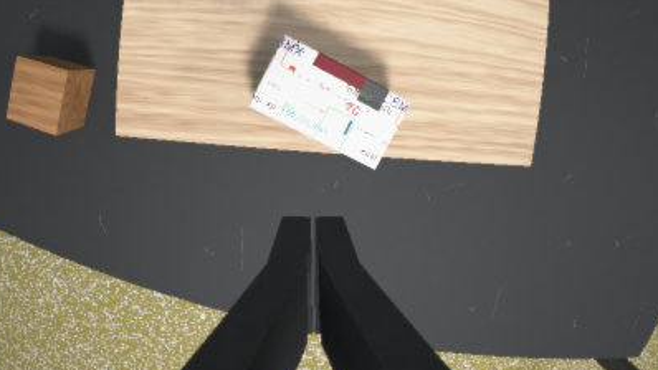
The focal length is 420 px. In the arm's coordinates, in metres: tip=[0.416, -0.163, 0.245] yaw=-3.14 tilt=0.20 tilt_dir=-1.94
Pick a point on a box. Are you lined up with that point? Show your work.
Box: pixel (329, 103)
Going straight down, the gripper lands at: (292, 141)
Error right in the image: about 0.017 m
Error up in the image: about 0.027 m
Image right, in the arm's axes = (cos(yaw), sin(yaw)) = (cos(-3.14), sin(-3.14)) = (-1.000, -0.002)
Image up, in the arm's axes = (-sin(yaw), cos(yaw)) = (0.002, -1.000)
Move = error right * image right + error up * image up = 0.017 * (-1.000, -0.002) + 0.027 * (0.002, -1.000) = (-0.017, -0.027) m
Goal = tip + move = (0.416, -0.163) + (-0.017, -0.027) = (0.399, -0.190) m
Distance to move = sqrt((-0.017)^2 + (-0.027)^2) = 0.032 m
Lined up (within 0.02 m)? 0.032 >= 0.02, so no
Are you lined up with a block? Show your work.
Block: pixel (50, 93)
Going straight down, the gripper lands at: (292, 141)
Error right in the image: about -0.136 m
Error up in the image: about 0.035 m
Image right, in the arm's axes = (cos(yaw), sin(yaw)) = (cos(-3.14), sin(-3.14)) = (-1.000, -0.002)
Image up, in the arm's axes = (-sin(yaw), cos(yaw)) = (0.002, -1.000)
Move = error right * image right + error up * image up = -0.136 * (-1.000, -0.002) + 0.035 * (0.002, -1.000) = (0.136, -0.035) m
Goal = tip + move = (0.416, -0.163) + (0.136, -0.035) = (0.552, -0.198) m
Distance to move = sqrt(0.136^2 + (-0.035)^2) = 0.140 m
Lined up (within 0.02 m)? 0.140 >= 0.02, so no
